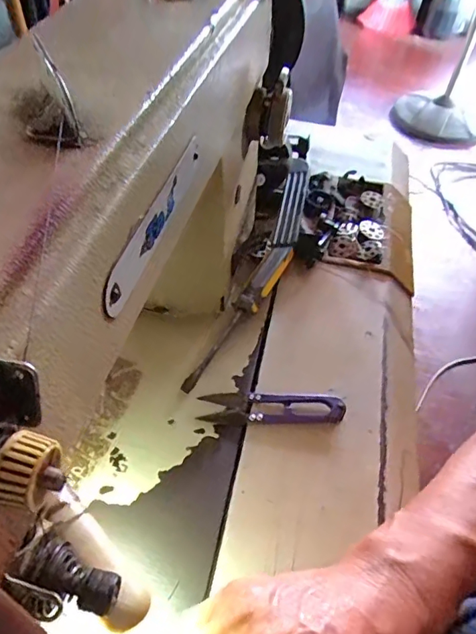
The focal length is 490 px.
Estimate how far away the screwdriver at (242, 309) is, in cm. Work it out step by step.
Opposite edges: (286, 246), (187, 393)
Real span across the line of sight ≈ 14.1 cm
Span in the image = √((286 - 187)² + (393 - 246)²) = 177 px
Depth = focal length · real span / span in the image = 490 · 14.1 / 177 = 39.0 cm
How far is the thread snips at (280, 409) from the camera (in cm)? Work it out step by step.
Opposite edges: (197, 417), (344, 416)
Real span across the line of sight ≈ 10.3 cm
Span in the image = √((344 - 197)² + (417 - 416)²) = 147 px
Depth = focal length · real span / span in the image = 490 · 10.3 / 147 = 34.3 cm
